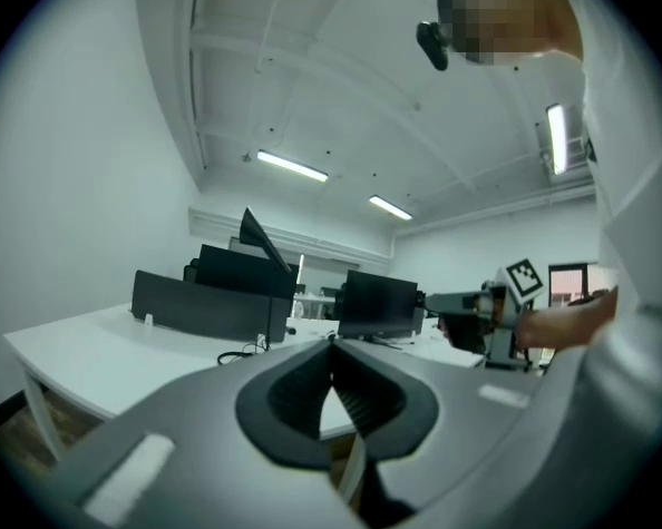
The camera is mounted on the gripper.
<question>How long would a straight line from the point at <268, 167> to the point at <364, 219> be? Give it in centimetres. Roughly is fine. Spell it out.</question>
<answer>Two hundred ninety-six centimetres</answer>
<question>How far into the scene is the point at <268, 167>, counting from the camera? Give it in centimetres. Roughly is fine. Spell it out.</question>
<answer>Three hundred twelve centimetres</answer>
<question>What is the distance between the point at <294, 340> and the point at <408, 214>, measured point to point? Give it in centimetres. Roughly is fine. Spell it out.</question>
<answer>Three hundred sixty-four centimetres</answer>
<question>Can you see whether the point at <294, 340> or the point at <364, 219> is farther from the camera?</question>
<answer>The point at <364, 219></answer>
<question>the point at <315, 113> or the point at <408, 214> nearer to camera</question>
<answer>The point at <315, 113></answer>
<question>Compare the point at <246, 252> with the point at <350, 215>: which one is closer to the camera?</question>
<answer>The point at <246, 252></answer>
